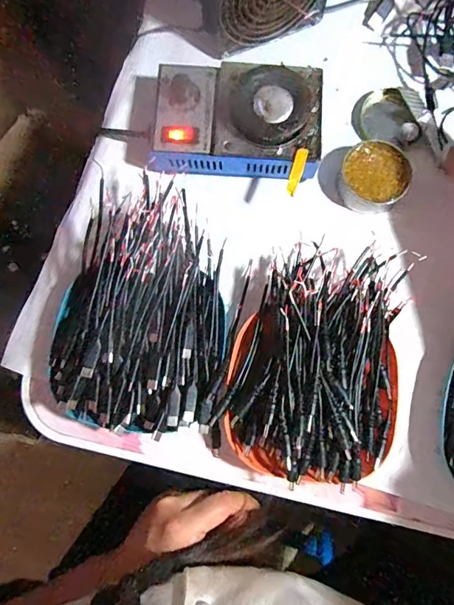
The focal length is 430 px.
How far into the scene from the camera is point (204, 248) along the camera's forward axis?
14.30 inches

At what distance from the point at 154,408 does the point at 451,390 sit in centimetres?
23.9

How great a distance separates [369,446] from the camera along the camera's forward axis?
337 millimetres

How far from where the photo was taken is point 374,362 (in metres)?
0.34

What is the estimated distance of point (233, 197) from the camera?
0.40 meters

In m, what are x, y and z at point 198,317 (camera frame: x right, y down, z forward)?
(-0.023, 0.012, 0.354)

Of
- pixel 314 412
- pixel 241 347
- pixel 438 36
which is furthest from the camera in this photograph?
pixel 438 36

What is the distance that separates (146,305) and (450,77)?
1.214 feet

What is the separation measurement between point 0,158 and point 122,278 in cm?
47.0

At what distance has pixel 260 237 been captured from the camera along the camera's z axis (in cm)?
40.3

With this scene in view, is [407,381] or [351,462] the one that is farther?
[407,381]

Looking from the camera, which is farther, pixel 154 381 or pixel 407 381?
pixel 407 381

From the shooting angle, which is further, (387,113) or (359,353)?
(387,113)

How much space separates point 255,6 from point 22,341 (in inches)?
14.55

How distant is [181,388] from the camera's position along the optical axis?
0.34m

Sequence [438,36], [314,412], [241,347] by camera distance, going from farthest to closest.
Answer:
[438,36], [241,347], [314,412]

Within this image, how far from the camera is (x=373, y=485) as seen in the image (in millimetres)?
361

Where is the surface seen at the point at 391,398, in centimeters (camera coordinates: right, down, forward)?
(13.5, 7.7, 34.5)

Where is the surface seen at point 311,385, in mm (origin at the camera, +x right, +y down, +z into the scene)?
(65, 62, 323)

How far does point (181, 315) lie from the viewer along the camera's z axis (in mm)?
350

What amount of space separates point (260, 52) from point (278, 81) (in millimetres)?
86

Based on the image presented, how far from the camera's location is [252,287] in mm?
395

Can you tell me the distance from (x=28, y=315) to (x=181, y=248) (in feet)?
0.53
